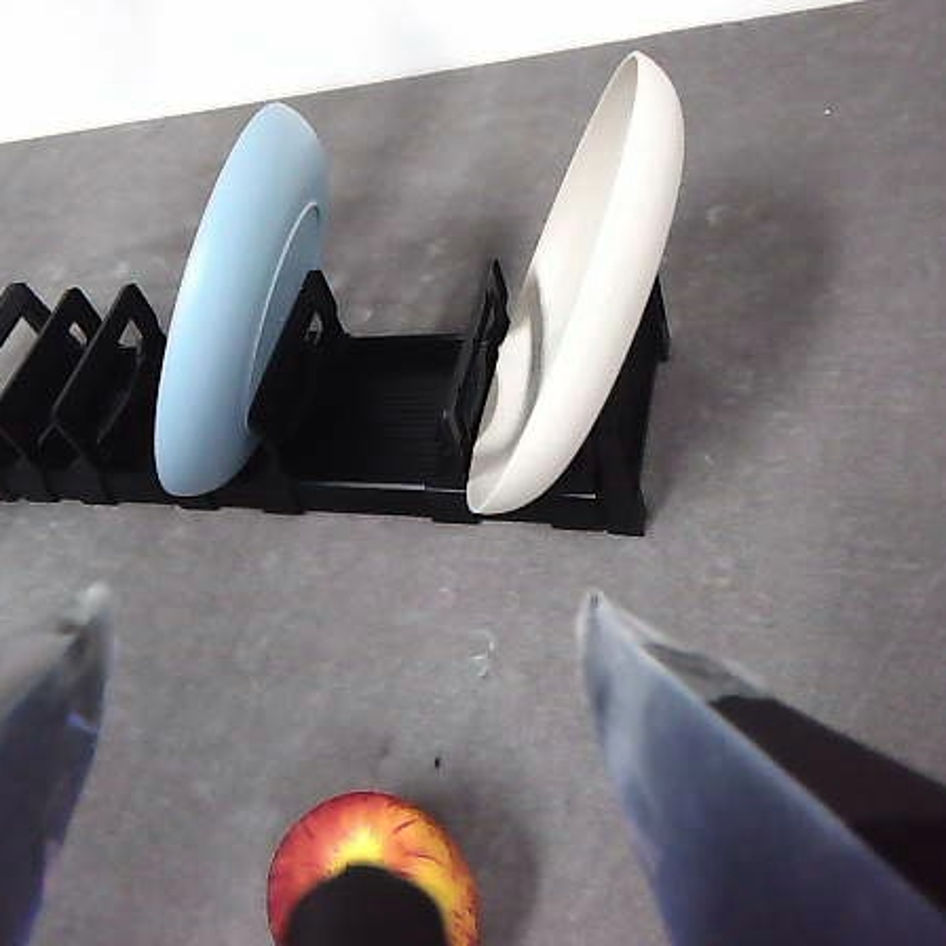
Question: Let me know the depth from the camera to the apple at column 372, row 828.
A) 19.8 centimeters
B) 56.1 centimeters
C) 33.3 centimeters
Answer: C

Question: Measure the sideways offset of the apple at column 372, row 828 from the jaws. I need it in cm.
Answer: 0.8 centimeters to the right

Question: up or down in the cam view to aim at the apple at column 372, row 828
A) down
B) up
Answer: A

